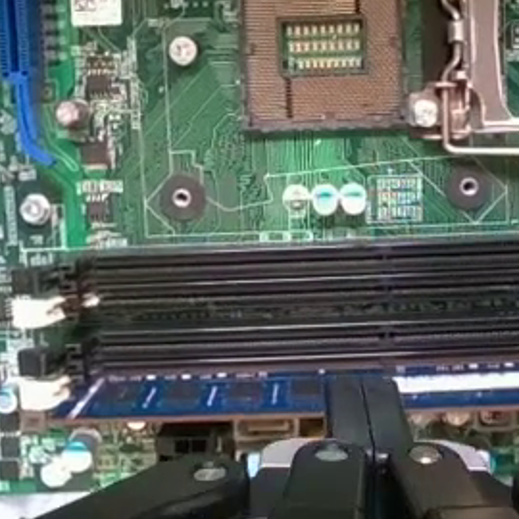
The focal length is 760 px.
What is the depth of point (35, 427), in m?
0.205
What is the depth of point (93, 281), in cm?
19.6
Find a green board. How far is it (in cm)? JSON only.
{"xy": [170, 137], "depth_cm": 19.8}
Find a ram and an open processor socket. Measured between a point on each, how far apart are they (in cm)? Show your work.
Ram: pixel (291, 396), depth ≈ 18.4 cm
Open processor socket: pixel (323, 49), depth ≈ 19.5 cm
Difference in the image plane ≈ 8.7 cm
Depth difference = 19.5 - 18.4 = 1.1 cm
Distance = √(difference in the image plane² + depth difference²) = √(8.7² + 1.1²) = 8.8 cm
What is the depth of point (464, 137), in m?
0.191
